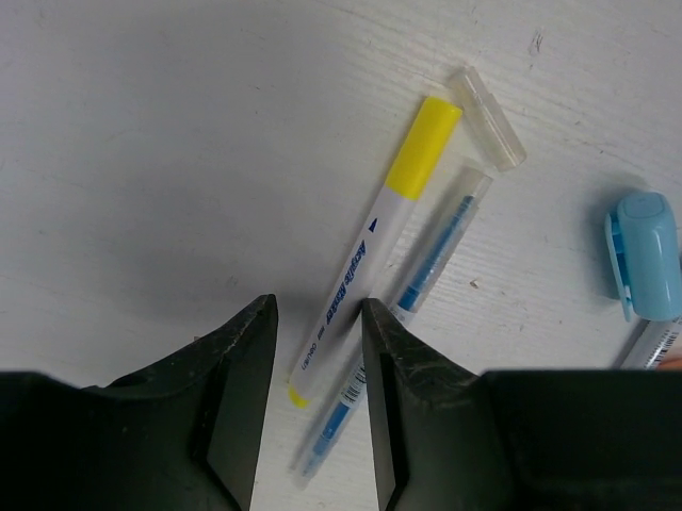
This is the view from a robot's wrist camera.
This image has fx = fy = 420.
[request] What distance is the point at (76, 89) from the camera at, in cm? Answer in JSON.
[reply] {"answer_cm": 12.6}
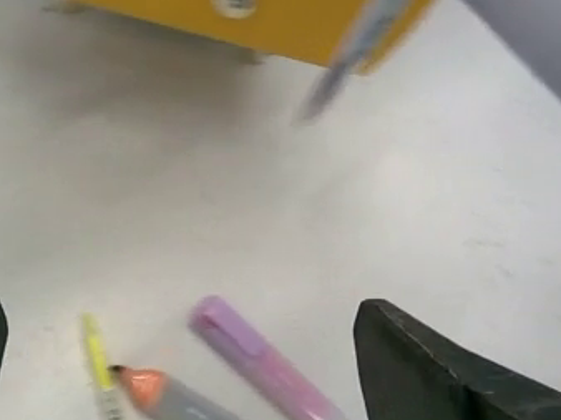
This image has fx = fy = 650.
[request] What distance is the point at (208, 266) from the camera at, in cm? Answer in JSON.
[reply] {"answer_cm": 42.0}
